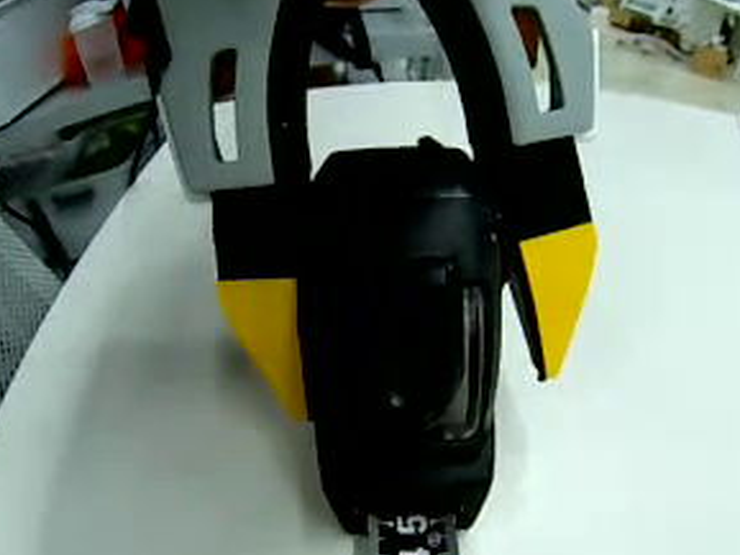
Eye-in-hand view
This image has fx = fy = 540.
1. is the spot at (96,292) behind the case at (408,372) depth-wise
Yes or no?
yes
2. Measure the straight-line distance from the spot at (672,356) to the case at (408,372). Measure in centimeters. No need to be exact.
14 cm
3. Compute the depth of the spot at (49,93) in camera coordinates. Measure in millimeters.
1099 mm
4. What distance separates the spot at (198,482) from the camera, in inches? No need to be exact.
7 in
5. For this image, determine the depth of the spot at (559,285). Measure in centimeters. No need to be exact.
14 cm
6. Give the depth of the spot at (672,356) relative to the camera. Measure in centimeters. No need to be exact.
19 cm
